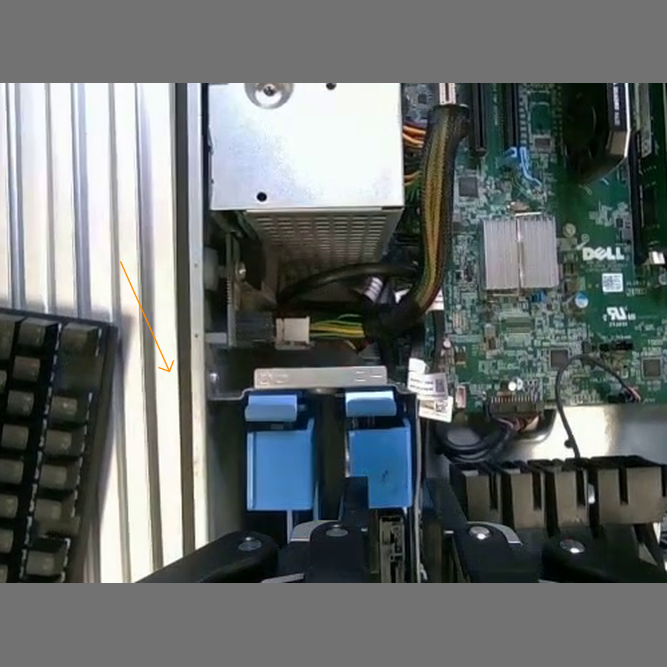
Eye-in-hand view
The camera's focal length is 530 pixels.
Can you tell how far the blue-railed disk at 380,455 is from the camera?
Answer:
17.6 centimetres
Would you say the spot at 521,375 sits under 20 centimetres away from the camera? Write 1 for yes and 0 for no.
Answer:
0
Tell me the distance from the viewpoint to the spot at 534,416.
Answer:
31.0 centimetres
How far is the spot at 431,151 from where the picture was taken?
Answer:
23.5 centimetres
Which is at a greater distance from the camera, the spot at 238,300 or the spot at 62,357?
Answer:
The spot at 62,357
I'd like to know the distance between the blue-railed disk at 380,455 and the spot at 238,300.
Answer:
7.8 centimetres
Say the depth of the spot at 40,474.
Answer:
30.1 centimetres
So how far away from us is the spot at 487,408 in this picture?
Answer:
31.1 centimetres
